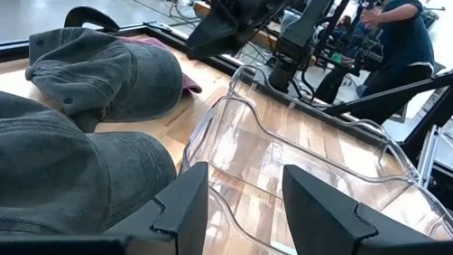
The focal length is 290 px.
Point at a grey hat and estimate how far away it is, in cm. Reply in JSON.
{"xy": [111, 80], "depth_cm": 36.6}
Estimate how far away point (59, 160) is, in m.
0.22
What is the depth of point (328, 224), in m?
0.07
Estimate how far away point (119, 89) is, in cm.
38.2
